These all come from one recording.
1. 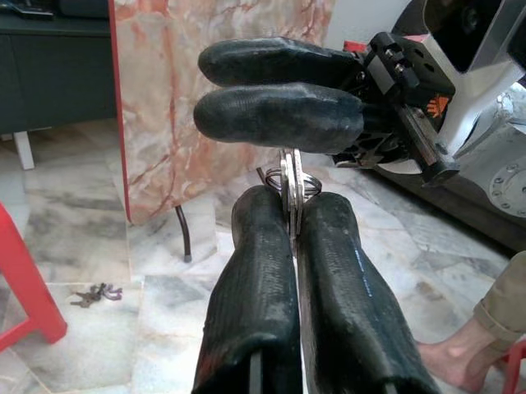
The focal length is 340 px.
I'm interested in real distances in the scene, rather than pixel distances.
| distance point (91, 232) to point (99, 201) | 167 millimeters. |
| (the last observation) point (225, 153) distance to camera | 1076 millimeters. |
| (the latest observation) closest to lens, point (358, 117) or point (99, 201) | Point (358, 117). |
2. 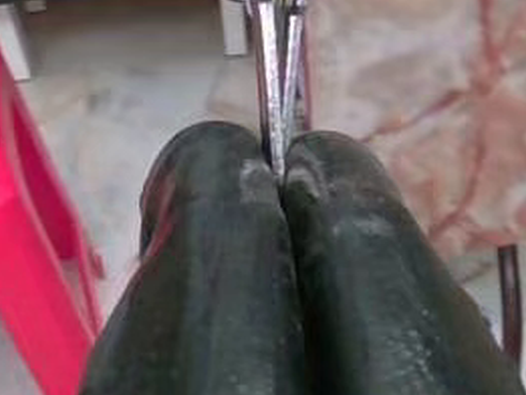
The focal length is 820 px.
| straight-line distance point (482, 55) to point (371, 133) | 108 millimeters. |
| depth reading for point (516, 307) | 857 millimeters. |
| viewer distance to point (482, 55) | 646 millimeters. |
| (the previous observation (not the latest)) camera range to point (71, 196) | 1243 millimeters. |
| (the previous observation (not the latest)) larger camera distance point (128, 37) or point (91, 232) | Point (91, 232). |
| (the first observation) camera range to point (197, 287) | 1054 millimeters. |
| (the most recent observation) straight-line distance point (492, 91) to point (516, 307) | 281 millimeters. |
